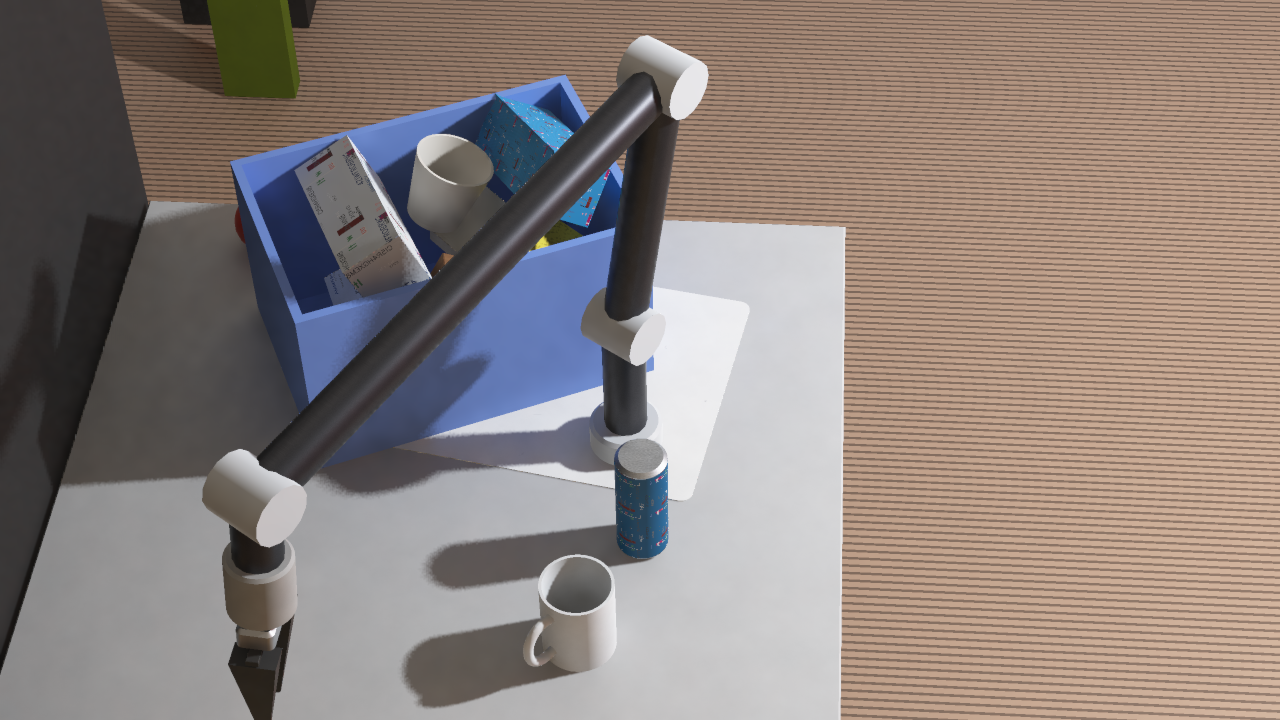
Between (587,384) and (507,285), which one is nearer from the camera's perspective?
(507,285)

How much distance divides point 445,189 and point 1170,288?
1.520 meters

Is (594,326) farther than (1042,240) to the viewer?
No

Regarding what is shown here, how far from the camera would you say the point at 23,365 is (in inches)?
90.32

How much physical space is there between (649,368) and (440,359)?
10.07 inches

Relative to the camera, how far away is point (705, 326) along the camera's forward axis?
2550mm

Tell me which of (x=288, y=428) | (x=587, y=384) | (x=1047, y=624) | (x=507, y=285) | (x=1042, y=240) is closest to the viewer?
(x=288, y=428)

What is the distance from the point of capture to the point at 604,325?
2.282 meters

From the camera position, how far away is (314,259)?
2.549m

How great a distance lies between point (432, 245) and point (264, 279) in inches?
9.75

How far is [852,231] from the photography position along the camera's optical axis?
3.602 m

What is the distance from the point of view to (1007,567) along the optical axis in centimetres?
313.7

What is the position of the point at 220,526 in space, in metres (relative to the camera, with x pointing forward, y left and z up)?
(2.362, 0.435, -0.173)

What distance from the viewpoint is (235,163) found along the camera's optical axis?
241.8 centimetres

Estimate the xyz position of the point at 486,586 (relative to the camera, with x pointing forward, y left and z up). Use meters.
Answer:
(2.304, 0.155, -0.229)

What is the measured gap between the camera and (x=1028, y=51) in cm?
390.3

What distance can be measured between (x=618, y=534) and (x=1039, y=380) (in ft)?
4.049
